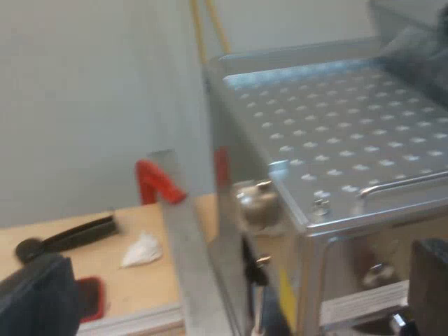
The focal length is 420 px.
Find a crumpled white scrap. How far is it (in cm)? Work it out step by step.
Pixel: (143, 248)
Endpoints: (130, 266), (157, 238)
Size in pixels = sqrt((157 - 130)^2 + (266 - 238)^2) = 39 px
Real size: about 5.5 cm
Depth = focal length * real size / size in pixels = 420 * 5.5 / 39 = 59.2 cm
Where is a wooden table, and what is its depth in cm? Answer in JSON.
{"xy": [140, 280], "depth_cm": 60.1}
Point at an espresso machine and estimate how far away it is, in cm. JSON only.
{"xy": [336, 140], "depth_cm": 29.0}
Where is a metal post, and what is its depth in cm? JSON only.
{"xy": [189, 259], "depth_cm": 56.7}
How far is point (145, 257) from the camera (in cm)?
61.6
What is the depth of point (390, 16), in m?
0.365
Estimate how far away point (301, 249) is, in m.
0.231
